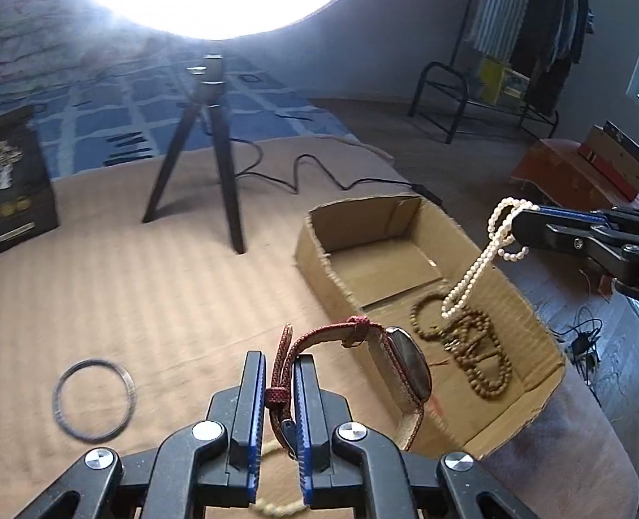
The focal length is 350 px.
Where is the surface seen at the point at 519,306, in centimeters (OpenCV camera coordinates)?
(20.6, 4.4, 31.1)

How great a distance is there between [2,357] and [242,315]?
23.3cm

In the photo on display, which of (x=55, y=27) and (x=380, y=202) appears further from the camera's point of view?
(x=55, y=27)

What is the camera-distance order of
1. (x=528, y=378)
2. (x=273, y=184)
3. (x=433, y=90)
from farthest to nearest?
(x=433, y=90) > (x=273, y=184) > (x=528, y=378)

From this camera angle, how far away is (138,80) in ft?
2.460

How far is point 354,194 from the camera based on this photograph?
0.488 metres

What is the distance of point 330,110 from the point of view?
166.3 cm

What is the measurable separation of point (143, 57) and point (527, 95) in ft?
7.518

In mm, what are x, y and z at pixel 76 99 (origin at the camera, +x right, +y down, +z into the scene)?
(-572, -403, 625)

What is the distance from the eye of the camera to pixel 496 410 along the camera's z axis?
27.5 centimetres

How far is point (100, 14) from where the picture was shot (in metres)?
0.618

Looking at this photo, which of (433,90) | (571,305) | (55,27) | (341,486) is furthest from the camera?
(433,90)

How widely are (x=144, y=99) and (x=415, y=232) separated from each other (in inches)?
25.76

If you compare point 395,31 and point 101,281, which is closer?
point 101,281

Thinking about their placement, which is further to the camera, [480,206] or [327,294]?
[480,206]

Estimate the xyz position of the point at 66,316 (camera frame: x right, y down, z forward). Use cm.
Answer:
(-22.8, 5.1, 25.2)

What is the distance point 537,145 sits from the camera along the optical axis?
1.318m

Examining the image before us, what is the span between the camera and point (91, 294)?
0.907ft

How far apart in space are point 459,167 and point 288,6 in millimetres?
1432

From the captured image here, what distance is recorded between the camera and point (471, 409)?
272 mm

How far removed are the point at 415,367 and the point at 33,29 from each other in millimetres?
1082

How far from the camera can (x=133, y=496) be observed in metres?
0.056

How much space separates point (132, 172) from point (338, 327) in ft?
1.395
